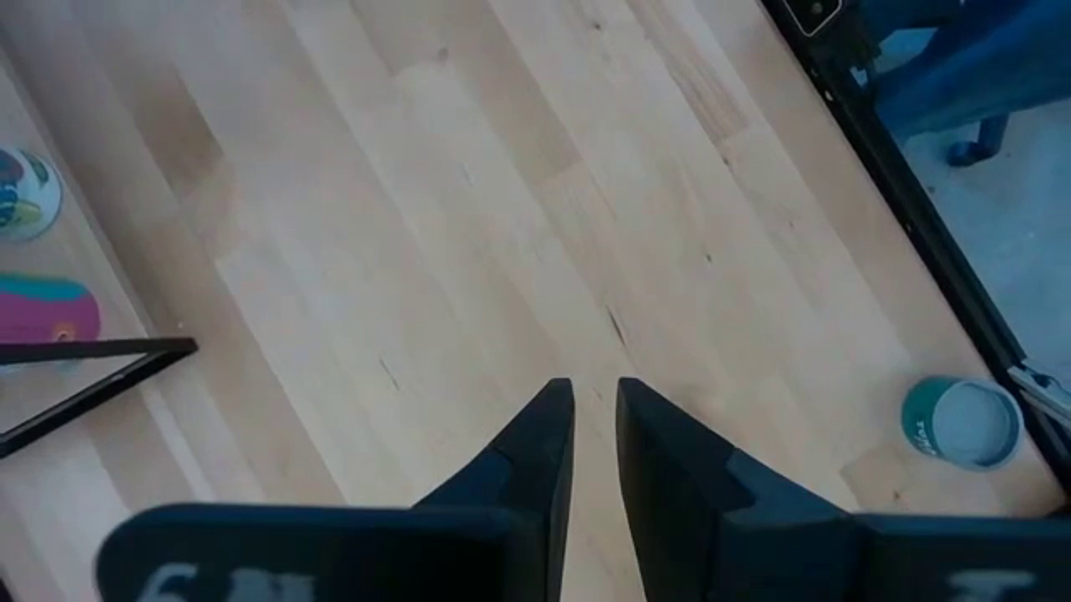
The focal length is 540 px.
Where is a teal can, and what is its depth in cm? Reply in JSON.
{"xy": [961, 417], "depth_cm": 38.2}
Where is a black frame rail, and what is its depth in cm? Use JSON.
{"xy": [161, 352], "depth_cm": 36.1}
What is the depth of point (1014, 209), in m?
1.272
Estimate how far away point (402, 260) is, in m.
0.410
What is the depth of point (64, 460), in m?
0.395
